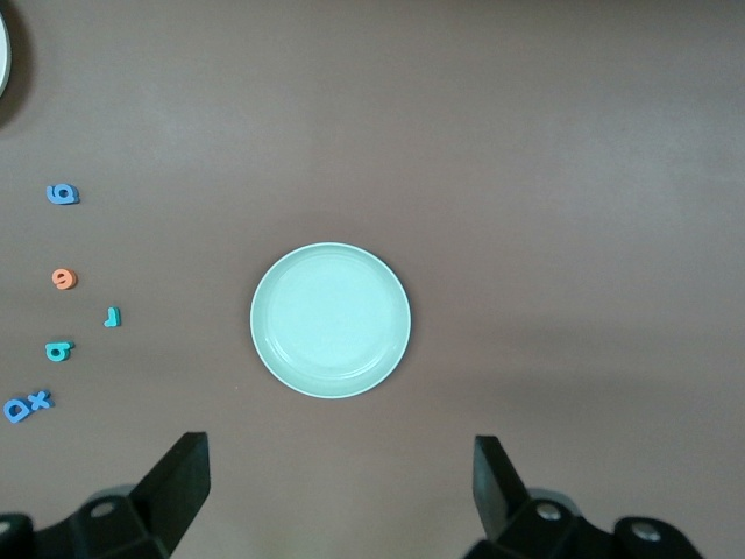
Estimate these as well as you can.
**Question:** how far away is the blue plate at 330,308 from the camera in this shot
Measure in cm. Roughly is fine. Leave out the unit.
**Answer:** 58

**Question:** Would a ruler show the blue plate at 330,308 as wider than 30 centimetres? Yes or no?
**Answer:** No

